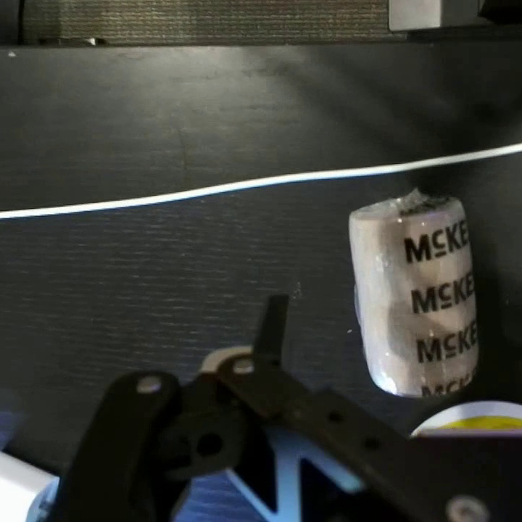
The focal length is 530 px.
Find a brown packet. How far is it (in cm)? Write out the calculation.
Pixel: (415, 298)
Edge pixels: (355, 299), (475, 288)
Span in the image = sqrt((475 - 355)^2 + (299 - 288)^2) = 121 px
True span ≈ 5.1 cm
Distance from the camera = focal length * true span / span in the image = 530 * 5.1 / 121 = 22.3 cm
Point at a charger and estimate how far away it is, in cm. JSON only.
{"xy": [2, 490], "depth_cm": 30.8}
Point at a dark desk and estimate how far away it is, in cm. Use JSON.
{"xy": [162, 290], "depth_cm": 28.9}
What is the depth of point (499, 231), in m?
0.25
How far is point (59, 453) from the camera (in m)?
0.33
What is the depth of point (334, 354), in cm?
28.1
